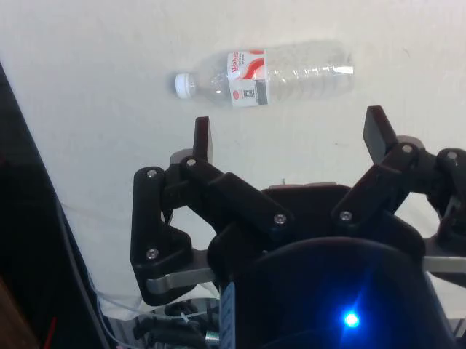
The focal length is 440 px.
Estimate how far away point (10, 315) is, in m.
1.006
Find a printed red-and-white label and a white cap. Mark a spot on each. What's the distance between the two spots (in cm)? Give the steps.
Printed red-and-white label: pixel (246, 65), depth ≈ 54.5 cm
White cap: pixel (185, 85), depth ≈ 57.3 cm
Gap in the image plane ≈ 8.0 cm
Depth gap = 57.3 - 54.5 = 2.8 cm
Distance = √(gap in the image plane² + depth gap²) = √(8.0² + 2.8²) = 8.5 cm
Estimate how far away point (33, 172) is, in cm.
169.1
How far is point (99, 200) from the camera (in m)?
0.743
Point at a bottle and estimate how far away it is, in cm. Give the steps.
Position in the image: (314, 69)
Opposite edges: (175, 88), (352, 65)
Apparent size = √((352 - 175)² + (88 - 65)²) = 178 px
Actual size ≈ 22.4 cm
Depth = focal length · actual size / apparent size = 440 · 22.4 / 178 = 55.4 cm
